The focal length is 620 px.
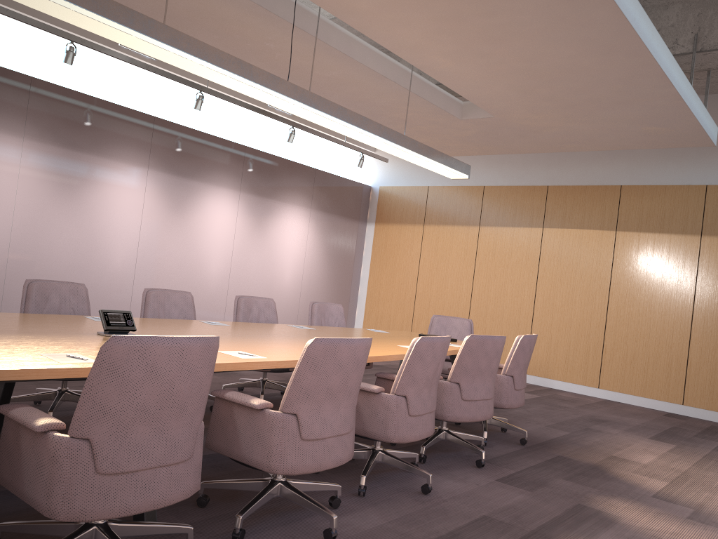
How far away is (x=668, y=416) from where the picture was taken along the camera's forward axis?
25.9 feet

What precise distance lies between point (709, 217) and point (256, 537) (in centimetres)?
758

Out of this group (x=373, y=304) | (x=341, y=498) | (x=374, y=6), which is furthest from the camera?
(x=373, y=304)

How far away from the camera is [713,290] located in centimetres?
805

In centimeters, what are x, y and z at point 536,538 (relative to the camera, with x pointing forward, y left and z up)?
(324, -92, -140)

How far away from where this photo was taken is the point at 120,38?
11.3ft

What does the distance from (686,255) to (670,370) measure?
154 centimetres

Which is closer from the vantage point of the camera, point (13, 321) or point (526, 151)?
point (13, 321)

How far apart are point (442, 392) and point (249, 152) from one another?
6.07 m

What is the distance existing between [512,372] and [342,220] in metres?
6.42

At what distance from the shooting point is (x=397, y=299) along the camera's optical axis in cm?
1111

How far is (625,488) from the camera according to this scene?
4388mm

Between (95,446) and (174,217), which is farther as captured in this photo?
(174,217)

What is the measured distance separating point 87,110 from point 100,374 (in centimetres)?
627

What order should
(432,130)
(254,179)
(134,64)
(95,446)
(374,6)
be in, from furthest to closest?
(254,179) > (432,130) > (134,64) > (374,6) > (95,446)

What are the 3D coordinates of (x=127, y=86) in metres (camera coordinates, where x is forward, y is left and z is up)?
(8.12, 3.02, 2.39)

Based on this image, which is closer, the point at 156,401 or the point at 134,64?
the point at 156,401

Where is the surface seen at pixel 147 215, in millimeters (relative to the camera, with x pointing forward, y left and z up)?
(8124, 2762, 701)

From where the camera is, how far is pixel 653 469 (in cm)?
504

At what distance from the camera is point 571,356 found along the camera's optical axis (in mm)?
9103

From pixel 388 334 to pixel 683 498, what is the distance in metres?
2.77

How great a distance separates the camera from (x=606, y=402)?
333 inches

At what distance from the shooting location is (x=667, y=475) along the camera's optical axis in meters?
4.89
